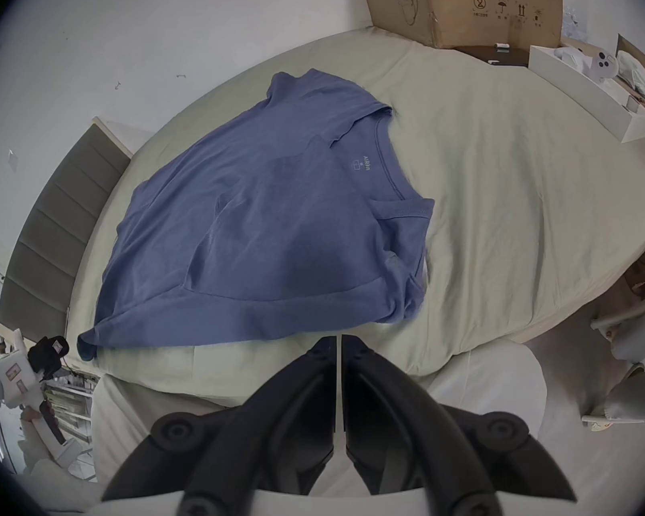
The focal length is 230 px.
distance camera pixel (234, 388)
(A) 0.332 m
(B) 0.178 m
B
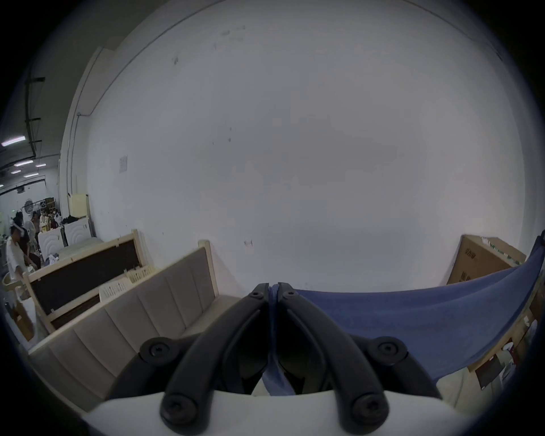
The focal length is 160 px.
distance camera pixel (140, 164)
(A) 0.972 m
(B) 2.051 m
A
